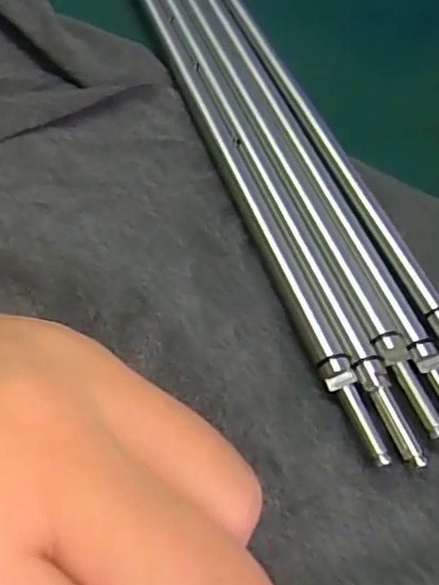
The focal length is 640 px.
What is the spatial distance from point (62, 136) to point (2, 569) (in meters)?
0.148

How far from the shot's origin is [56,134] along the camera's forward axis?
7.74 inches

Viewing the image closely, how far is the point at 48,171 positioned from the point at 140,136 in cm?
3.1

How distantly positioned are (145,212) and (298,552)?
100mm

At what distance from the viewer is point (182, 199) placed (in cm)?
19.1

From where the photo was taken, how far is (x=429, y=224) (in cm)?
19.3

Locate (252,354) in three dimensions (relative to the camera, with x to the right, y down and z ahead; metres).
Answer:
(0.008, 0.016, 0.162)

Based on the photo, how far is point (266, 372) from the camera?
0.529 ft

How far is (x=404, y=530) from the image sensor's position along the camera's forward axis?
5.75 inches

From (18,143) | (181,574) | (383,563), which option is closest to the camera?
(181,574)

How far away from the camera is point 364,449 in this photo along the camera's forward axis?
0.154 meters

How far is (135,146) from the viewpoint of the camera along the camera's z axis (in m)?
0.199

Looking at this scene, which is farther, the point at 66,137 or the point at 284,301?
the point at 66,137

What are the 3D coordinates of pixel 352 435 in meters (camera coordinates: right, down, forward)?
(0.031, 0.034, 0.155)

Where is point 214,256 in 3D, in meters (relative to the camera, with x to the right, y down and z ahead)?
(-0.002, -0.010, 0.178)

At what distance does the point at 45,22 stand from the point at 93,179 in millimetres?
66

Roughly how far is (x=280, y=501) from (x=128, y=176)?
0.104m

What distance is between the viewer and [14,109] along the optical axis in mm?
194

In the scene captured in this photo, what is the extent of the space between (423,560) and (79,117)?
15.5 cm

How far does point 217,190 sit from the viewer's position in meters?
0.194

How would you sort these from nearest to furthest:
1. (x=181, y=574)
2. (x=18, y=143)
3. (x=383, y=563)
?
(x=181, y=574) < (x=383, y=563) < (x=18, y=143)

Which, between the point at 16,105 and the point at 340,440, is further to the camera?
the point at 16,105

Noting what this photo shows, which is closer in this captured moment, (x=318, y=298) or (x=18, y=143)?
(x=318, y=298)
